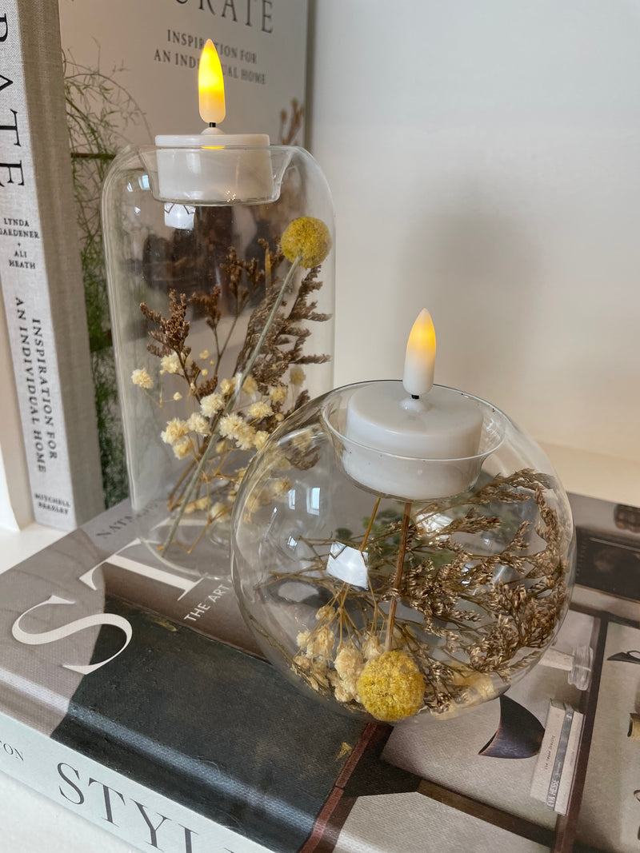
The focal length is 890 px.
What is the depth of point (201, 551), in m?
0.355
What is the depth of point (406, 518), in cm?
25.0
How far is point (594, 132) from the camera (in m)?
0.411
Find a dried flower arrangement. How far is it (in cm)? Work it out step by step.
Position in the image: (252, 378)
Endpoints: (165, 549), (295, 219)
Size in the image = √((295 - 165)² + (549 - 219)²) = 355 px
True size ≈ 13.2 cm
Distance = focal length · true size / size in the image = 890 · 13.2 / 355 = 33.1 cm
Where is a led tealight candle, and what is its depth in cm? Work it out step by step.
Position in the image: (413, 430)
Endpoints: (410, 498), (423, 310)
Size in the image = √((423 - 410)² + (498 - 310)²) = 188 px
True size ≈ 5.1 cm
Distance = focal length · true size / size in the image = 890 · 5.1 / 188 = 24.1 cm
